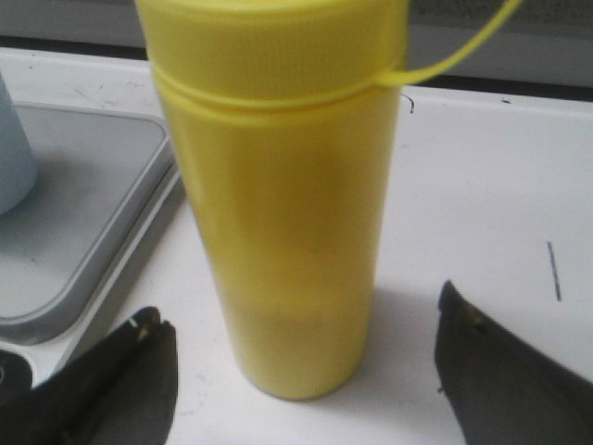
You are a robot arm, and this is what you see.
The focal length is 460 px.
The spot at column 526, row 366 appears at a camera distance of 80 millimeters.
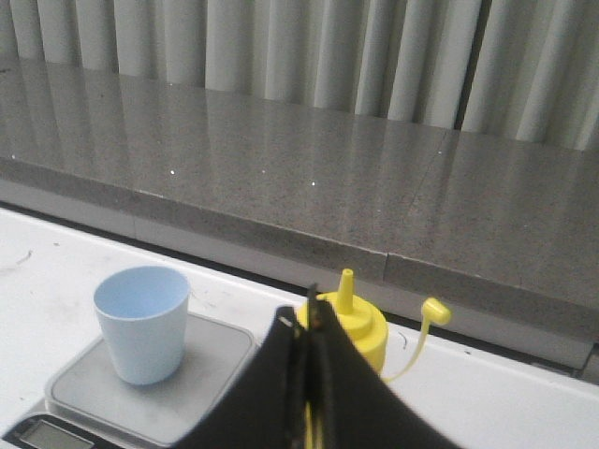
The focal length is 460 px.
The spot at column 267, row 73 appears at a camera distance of 1180 millimeters.
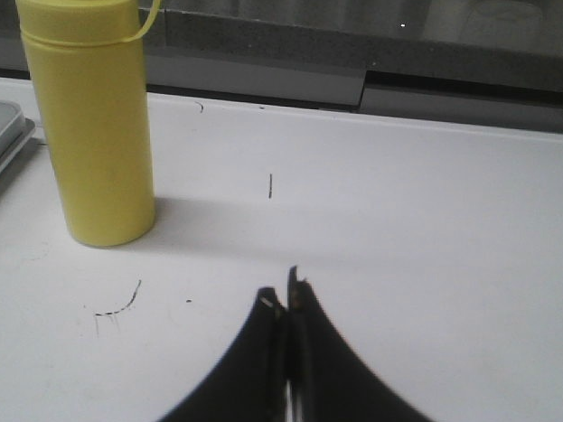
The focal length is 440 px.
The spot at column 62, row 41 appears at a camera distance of 223 millimeters.
